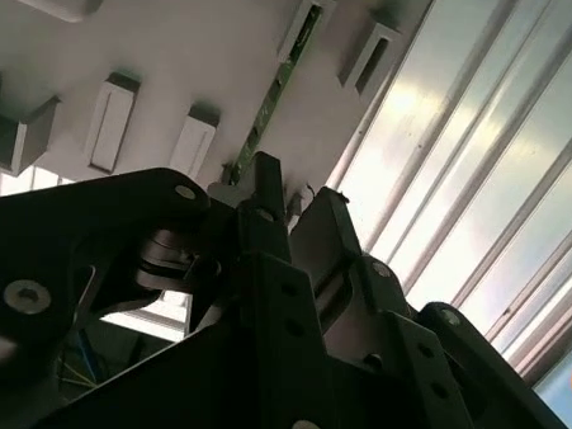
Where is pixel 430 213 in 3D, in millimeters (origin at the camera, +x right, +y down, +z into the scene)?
(91, 0, 324)

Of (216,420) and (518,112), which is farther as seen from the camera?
(518,112)

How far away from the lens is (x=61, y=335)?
0.068 metres

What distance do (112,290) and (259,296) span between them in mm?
34

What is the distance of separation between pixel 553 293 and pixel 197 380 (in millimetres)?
345

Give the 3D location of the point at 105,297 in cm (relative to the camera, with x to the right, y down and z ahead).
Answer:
(-3.7, 1.7, 10.0)

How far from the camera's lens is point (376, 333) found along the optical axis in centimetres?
10.2

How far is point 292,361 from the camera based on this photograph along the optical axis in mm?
77

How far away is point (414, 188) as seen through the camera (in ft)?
1.033

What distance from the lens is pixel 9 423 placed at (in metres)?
0.063

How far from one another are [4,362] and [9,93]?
257mm

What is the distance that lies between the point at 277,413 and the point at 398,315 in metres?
0.045

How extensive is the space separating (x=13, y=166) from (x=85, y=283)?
20.0 centimetres

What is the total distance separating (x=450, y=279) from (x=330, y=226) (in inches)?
9.18

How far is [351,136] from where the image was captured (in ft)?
0.949

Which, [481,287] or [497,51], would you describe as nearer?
[497,51]

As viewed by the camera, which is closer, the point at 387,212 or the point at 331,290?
the point at 331,290

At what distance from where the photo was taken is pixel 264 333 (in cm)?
8.0

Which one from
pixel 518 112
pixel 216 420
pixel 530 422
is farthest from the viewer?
pixel 518 112

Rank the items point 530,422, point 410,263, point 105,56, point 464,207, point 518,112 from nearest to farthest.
point 530,422, point 105,56, point 518,112, point 464,207, point 410,263

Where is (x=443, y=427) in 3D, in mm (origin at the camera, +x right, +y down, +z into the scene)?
(24, 33, 78)

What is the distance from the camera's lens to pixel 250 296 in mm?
89

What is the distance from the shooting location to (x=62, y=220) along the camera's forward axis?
0.088m
